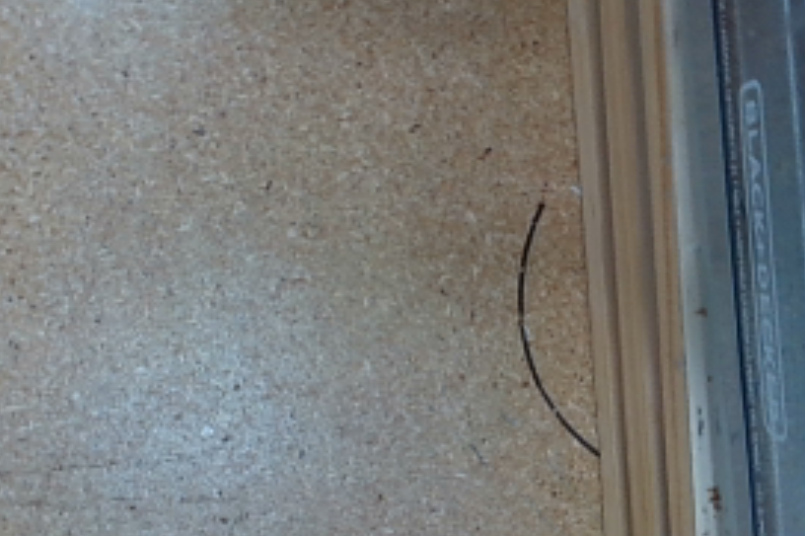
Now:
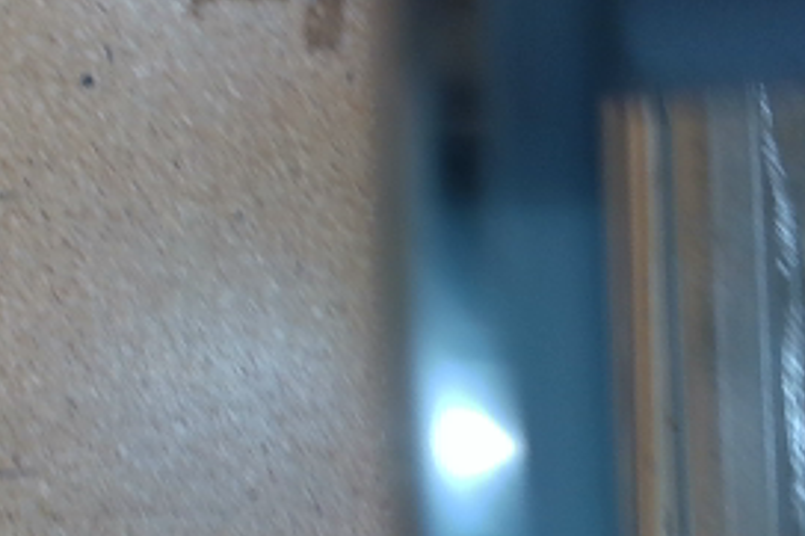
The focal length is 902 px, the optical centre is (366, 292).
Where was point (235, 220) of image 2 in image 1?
[194, 134]
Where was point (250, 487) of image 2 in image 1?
[223, 431]
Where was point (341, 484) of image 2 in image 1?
[323, 423]
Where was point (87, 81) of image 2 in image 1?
out of view
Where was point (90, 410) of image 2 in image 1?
[38, 352]
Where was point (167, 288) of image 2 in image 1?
[120, 213]
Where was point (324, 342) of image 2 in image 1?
[297, 267]
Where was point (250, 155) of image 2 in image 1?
[207, 61]
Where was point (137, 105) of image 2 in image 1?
[78, 7]
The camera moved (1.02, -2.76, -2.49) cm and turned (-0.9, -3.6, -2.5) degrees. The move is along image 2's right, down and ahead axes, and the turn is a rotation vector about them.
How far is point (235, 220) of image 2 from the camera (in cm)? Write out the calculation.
Same point in image 1: (194, 134)
Lens distortion: small
With the camera's turn undone = (194, 134) rotated by (0.9, 3.6, 2.5) degrees = (259, 115)
Parallax in y = 115 - 220 = -105 px
Pixels from centre = 115 - 292 = -177 px
Depth = (focal length × move down - pixels from centre × move ahead) / parallax = (902 × (-2.76) - (-177) × (-2.49)) / (-105) = (-2489.52 - 440.73) / (-105) = -2930.25 / (-105) = 27.9 cm
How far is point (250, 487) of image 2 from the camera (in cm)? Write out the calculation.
Same point in image 1: (223, 431)
Lens distortion: small
With the camera's turn undone = (223, 431) rotated by (0.9, 3.6, 2.5) degrees = (275, 410)
Parallax in y = 410 - 487 = -77 px
Pixels from centre = 410 - 292 = 118 px
Depth = (focal length × move down - pixels from centre × move ahead) / parallax = (902 × (-2.76) - 118 × (-2.49)) / (-77) = (-2489.52 - (-293.82)) / (-77) = -2195.7 / (-77) = 28.5 cm
